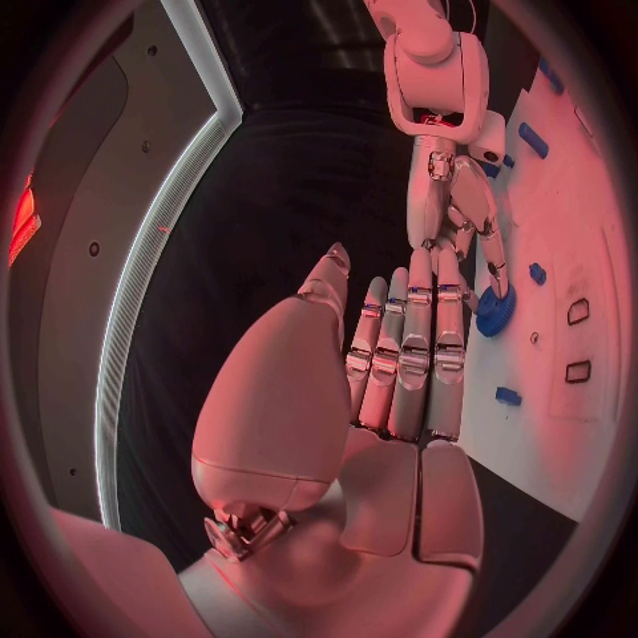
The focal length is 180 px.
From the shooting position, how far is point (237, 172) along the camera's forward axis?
891 millimetres

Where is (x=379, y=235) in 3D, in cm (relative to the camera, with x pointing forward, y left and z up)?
(65.7, -22.2, 26.0)

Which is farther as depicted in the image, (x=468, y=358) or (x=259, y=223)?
(x=259, y=223)

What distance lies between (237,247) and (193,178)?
0.73m

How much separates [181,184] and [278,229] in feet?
2.78

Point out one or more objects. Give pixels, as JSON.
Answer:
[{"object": "gear", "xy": [493, 313]}]

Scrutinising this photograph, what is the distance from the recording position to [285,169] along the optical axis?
82.2cm

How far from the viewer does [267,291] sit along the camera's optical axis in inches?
26.72

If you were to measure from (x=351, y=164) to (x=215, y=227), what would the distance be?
0.74m

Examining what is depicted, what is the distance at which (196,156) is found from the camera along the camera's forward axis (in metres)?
0.88

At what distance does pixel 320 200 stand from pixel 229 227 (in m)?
0.46

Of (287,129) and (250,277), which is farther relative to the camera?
(287,129)

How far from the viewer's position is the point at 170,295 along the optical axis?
749 millimetres

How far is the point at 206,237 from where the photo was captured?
0.80m

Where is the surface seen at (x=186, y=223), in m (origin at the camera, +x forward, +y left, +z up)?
(0.852, 0.825, 0.463)

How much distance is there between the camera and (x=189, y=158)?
0.84 m

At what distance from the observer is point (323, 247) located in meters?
0.68
